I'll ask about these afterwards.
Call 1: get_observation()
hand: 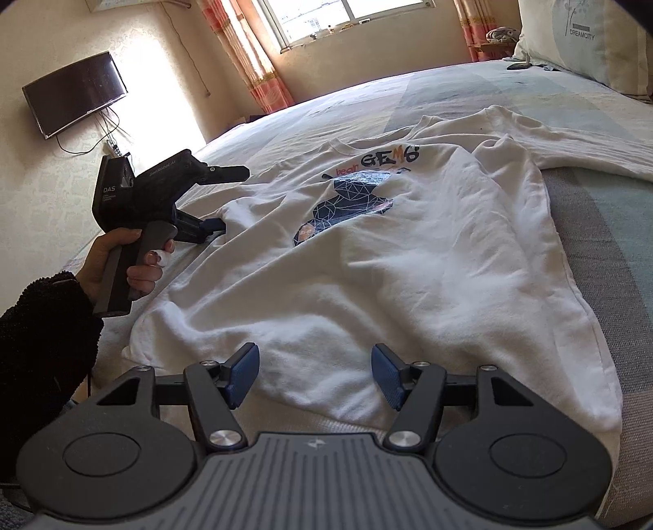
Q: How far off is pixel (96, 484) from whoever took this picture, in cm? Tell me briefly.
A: Roughly 3.5 cm.
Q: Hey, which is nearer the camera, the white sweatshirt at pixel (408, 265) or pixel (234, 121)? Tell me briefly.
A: The white sweatshirt at pixel (408, 265) is the nearer one.
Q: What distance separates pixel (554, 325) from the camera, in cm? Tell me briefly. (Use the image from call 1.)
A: That's 12.0 cm.
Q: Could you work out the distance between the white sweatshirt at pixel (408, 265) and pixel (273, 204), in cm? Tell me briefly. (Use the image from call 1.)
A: Around 22.3 cm, point to point.
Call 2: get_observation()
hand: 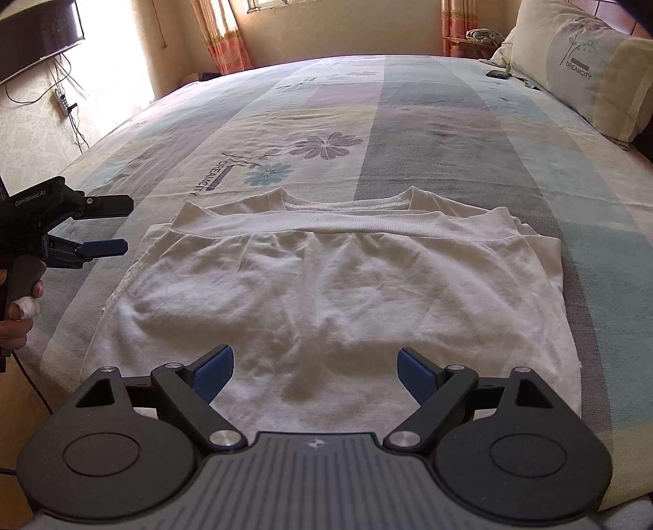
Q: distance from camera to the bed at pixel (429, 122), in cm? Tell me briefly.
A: Somewhere near 45.2 cm.
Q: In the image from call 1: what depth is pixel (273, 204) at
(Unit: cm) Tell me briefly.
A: Around 36.6 cm.
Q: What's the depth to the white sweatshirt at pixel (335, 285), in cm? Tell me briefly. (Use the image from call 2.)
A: 23.5 cm from the camera.
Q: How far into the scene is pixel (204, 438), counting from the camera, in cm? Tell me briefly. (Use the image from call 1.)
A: 5.7 cm.
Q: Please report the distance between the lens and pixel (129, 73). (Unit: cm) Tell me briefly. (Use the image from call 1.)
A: About 157.5 cm from the camera.
